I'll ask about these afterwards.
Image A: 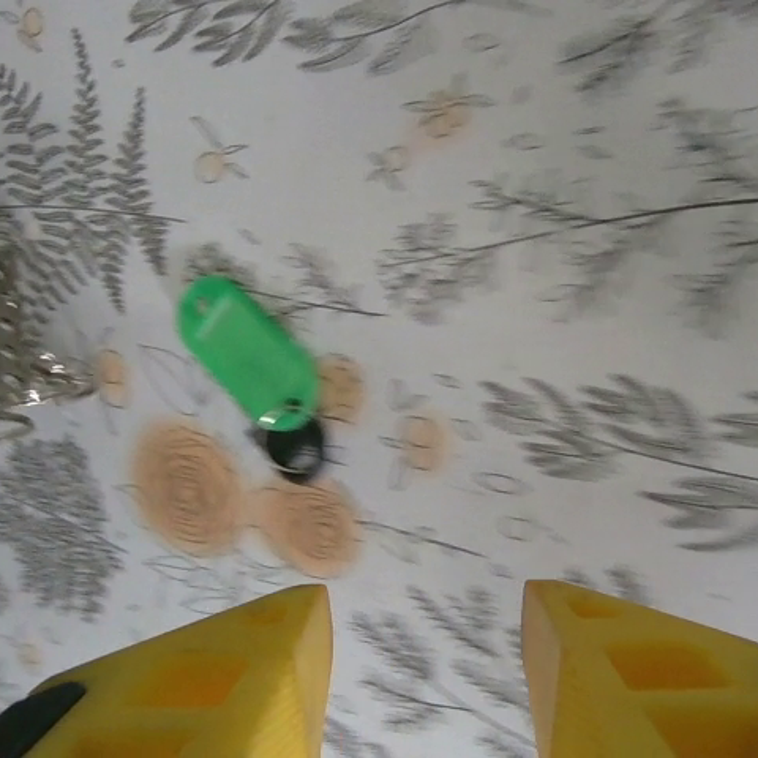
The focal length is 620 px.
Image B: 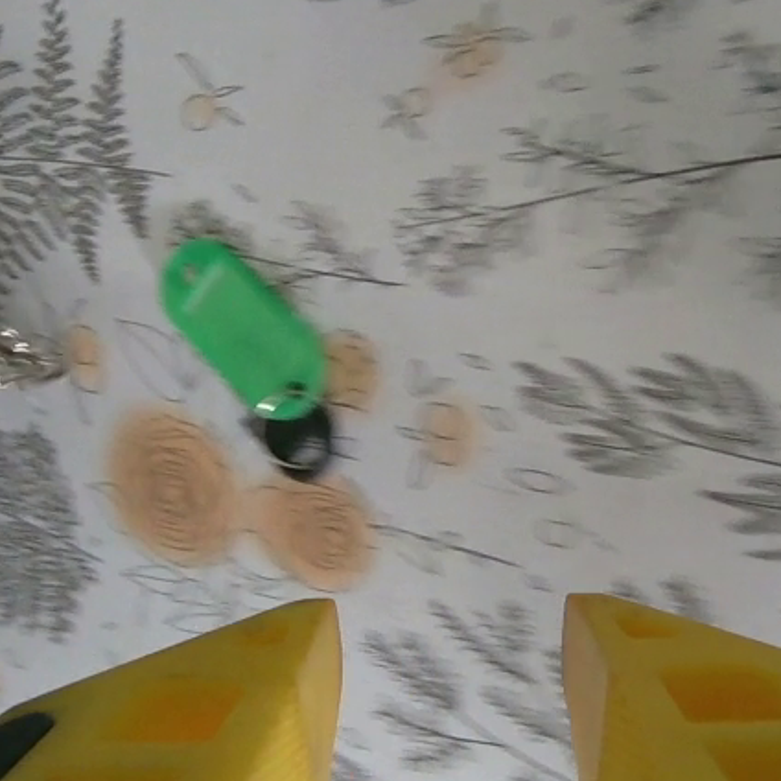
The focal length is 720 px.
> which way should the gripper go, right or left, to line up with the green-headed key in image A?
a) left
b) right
a
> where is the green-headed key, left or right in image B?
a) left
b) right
a
